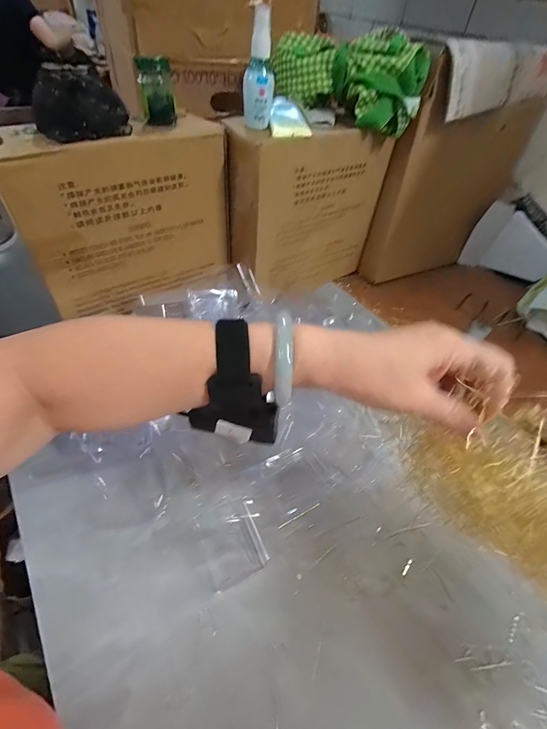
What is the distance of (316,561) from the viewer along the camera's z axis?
0.374 m

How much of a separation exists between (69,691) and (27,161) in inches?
19.59

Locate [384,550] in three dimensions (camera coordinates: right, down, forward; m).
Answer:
(0.120, 0.201, 0.388)

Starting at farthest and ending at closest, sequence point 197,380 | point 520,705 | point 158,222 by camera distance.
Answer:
point 158,222, point 520,705, point 197,380

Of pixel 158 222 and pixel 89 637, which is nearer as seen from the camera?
pixel 89 637

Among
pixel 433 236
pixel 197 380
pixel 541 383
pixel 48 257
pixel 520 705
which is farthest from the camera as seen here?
pixel 433 236

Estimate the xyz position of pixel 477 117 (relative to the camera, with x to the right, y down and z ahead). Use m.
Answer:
(0.346, -0.420, 0.608)

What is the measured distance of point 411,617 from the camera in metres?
0.347

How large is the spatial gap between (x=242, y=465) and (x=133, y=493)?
0.419 ft

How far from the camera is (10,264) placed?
14.15 inches

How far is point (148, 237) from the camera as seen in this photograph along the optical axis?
20.19 inches

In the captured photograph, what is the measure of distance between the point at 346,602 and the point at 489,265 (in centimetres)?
79.2

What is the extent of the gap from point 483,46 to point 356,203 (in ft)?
0.919

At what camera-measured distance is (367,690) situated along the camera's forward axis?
12.11 inches

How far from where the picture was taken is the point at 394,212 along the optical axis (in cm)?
66.4

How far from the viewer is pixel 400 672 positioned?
1.040 ft

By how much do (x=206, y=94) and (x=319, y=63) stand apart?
21.5 centimetres

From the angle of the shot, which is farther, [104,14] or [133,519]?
[104,14]

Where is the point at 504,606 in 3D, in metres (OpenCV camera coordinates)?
(0.232, 0.243, 0.360)

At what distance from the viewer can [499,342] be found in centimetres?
67.8

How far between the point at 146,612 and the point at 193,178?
0.516 meters

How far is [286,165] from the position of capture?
49.7cm
